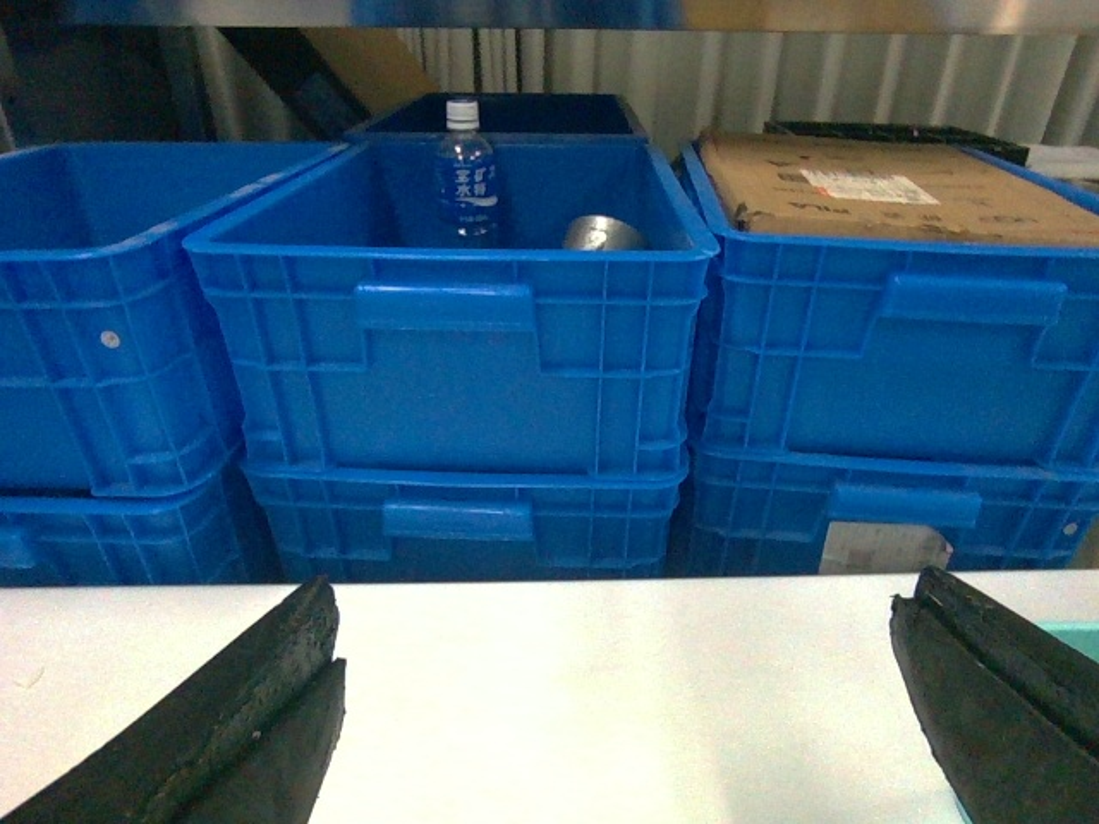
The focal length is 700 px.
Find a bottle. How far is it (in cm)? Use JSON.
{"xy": [464, 158], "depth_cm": 66.7}
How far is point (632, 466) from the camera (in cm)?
46.6
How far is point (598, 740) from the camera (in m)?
0.360
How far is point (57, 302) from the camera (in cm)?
37.3
